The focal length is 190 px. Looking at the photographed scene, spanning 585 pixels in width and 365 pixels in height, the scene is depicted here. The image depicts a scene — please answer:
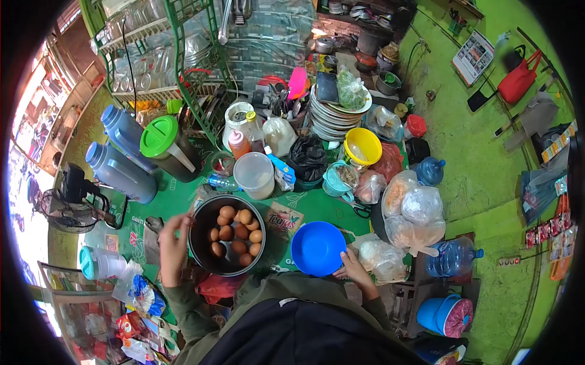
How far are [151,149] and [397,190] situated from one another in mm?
767

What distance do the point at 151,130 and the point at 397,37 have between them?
299.7 centimetres

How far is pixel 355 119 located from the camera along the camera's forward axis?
2.085 feet

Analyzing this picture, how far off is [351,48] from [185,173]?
9.331ft

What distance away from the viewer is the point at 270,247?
0.618 metres

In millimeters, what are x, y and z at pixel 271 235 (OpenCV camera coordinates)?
(-89, 200, 630)

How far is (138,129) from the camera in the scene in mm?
511

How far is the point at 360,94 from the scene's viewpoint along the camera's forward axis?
57.2cm

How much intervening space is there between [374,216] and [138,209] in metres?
0.987

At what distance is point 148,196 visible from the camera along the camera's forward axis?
1.910 feet

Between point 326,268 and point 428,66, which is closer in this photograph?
point 326,268

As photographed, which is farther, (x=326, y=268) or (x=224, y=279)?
(x=224, y=279)

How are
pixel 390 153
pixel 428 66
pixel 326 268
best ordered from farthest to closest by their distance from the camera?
pixel 428 66 → pixel 390 153 → pixel 326 268

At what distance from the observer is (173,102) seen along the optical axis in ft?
2.035

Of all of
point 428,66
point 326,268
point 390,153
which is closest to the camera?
point 326,268

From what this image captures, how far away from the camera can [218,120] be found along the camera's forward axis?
2.269 ft

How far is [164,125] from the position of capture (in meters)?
0.464

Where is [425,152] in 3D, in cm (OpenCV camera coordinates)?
(117.3, -23.3, 141.5)

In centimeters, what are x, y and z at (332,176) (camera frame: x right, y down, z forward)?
(11.9, -0.4, 63.0)

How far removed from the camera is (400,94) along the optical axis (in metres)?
2.110

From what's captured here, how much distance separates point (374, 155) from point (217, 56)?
67.8 centimetres

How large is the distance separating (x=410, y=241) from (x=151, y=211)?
97.7 centimetres
